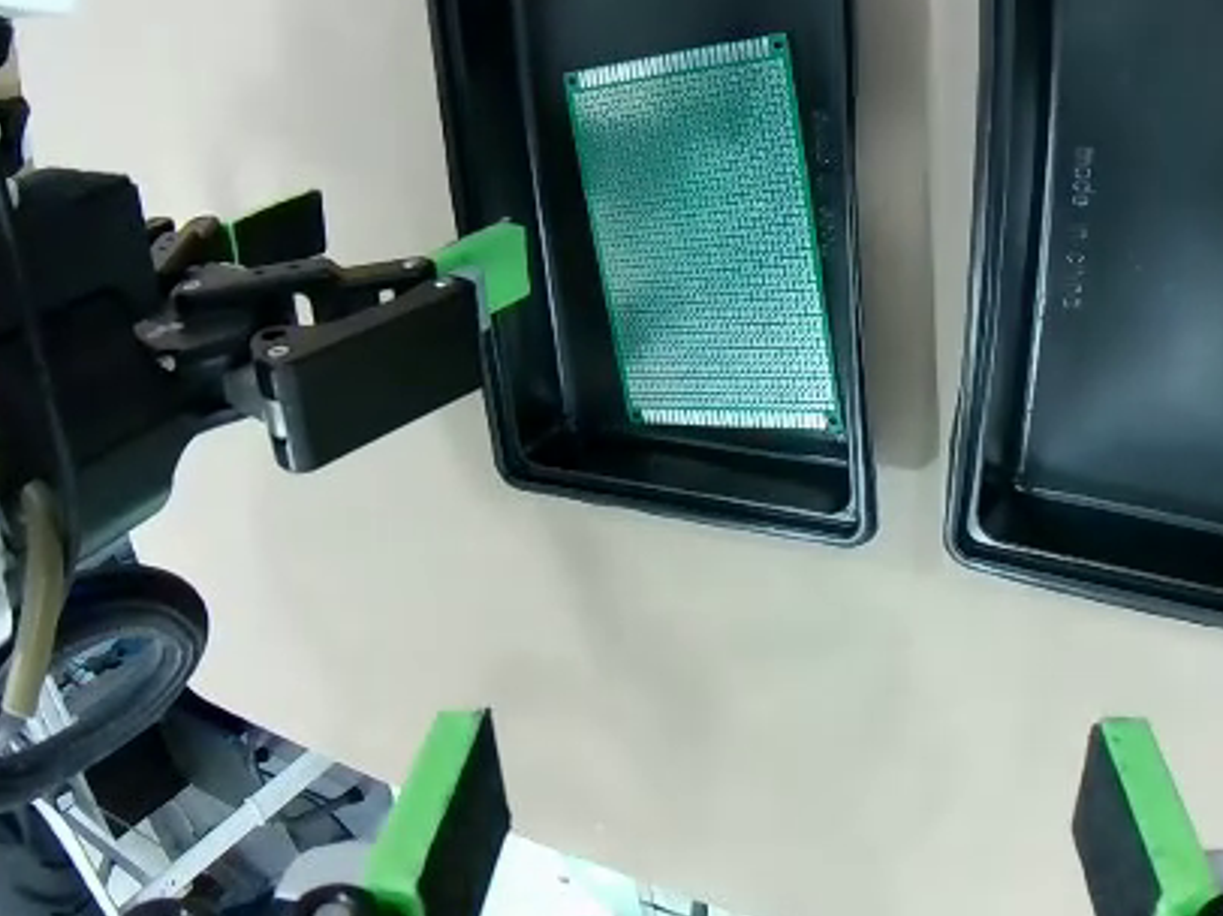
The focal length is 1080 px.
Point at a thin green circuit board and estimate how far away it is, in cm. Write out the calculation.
Position in the image: (685, 137)
Opposite edges: (674, 53), (732, 425)
Size in pixels = √((732 − 674)² + (425 − 53)²) = 376 px
Real size ≈ 12.0 cm
Distance from the camera = focal length × real size ÷ size in pixels = 1080 × 12.0 ÷ 376 = 34.5 cm
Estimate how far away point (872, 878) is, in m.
0.410
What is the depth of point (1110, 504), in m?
0.300
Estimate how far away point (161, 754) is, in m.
2.257
